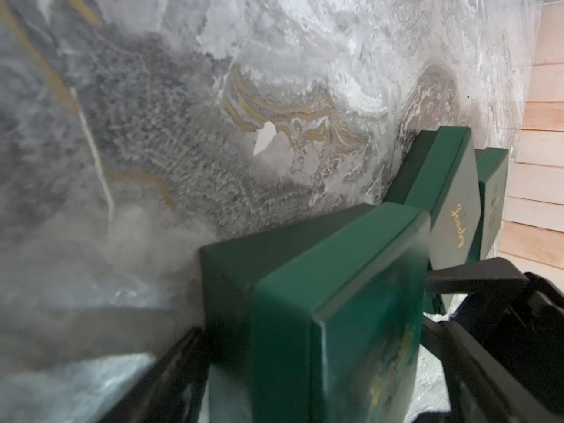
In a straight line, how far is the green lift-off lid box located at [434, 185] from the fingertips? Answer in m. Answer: 0.102 m.
